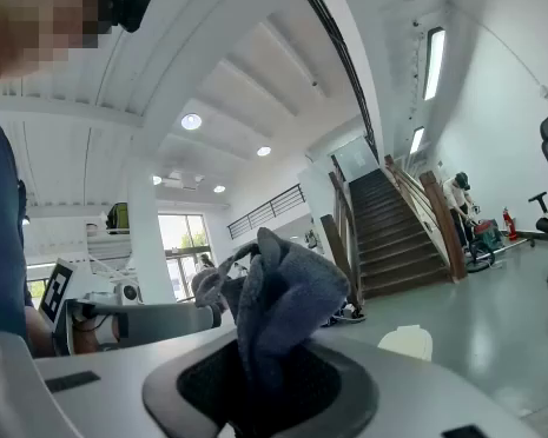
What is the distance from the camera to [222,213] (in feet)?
30.829

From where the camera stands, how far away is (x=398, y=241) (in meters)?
2.538

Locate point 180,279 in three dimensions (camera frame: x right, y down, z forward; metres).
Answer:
(-3.866, 2.459, 6.547)

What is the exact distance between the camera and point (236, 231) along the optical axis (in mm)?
9073

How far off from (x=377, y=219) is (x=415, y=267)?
1567 millimetres

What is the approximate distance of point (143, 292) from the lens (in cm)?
125.4

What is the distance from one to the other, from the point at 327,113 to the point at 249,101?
2985 mm

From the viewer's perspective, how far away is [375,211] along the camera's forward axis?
3.675 m

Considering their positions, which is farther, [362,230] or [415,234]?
[362,230]

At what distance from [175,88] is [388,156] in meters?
4.263

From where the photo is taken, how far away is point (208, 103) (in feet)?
16.037

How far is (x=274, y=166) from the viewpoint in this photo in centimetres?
776.9

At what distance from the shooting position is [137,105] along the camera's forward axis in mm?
1272

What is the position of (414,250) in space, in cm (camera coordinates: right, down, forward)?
(207.7, 41.8, 220.9)

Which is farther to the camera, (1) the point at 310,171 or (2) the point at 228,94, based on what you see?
(2) the point at 228,94

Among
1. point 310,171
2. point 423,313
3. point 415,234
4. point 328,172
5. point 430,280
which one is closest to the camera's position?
point 423,313

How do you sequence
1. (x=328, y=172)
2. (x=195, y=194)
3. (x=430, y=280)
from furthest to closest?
(x=195, y=194)
(x=328, y=172)
(x=430, y=280)

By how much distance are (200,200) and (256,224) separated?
9.239 ft

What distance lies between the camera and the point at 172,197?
22.274ft

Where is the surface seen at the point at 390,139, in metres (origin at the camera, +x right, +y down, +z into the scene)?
(2.267, -1.596, 3.021)

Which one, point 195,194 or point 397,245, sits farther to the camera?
point 195,194

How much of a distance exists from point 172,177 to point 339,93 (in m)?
7.135

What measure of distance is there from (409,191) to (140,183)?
13.604ft
